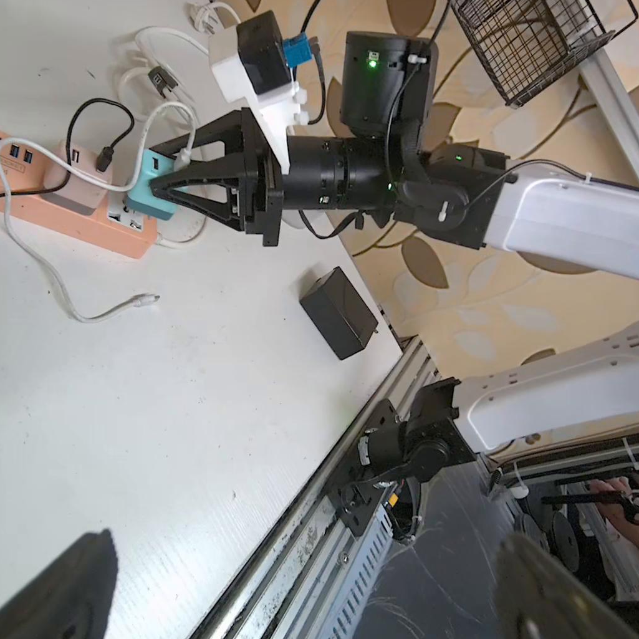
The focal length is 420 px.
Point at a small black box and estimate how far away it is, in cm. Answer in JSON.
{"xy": [337, 310], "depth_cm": 55.3}
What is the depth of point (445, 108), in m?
0.655
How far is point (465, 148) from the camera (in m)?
0.346
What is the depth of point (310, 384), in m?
0.525
